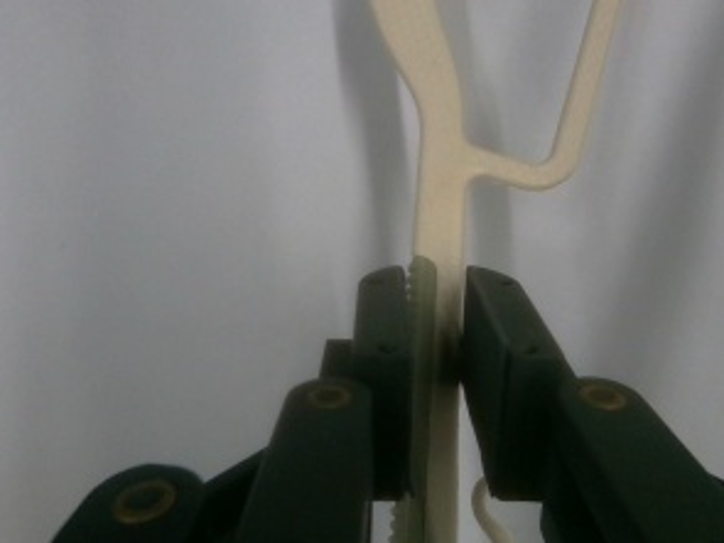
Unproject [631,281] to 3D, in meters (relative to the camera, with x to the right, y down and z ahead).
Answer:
(0.079, 0.003, 0.153)

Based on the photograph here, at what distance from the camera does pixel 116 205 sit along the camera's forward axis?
0.154 metres

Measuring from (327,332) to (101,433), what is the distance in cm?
6.7

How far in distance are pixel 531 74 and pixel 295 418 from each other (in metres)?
0.136

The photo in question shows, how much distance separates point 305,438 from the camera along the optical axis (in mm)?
61

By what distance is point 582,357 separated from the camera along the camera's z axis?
151 mm

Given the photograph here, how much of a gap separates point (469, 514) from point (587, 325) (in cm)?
6.2

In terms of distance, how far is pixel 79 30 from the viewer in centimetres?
15.9

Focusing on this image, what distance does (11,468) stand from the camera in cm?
14.7

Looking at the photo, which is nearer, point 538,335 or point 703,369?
point 538,335

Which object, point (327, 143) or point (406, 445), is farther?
point (327, 143)

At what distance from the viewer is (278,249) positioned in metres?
0.153

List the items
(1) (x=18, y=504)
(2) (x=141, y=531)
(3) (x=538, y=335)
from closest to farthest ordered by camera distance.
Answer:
1. (2) (x=141, y=531)
2. (3) (x=538, y=335)
3. (1) (x=18, y=504)

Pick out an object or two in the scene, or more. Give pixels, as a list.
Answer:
- hanger (438,165)

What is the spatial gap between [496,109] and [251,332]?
0.097m

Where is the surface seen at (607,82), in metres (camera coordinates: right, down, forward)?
(0.074, -0.057, 0.158)

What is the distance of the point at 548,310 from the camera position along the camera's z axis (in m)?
0.152

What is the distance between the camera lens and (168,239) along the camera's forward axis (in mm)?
153
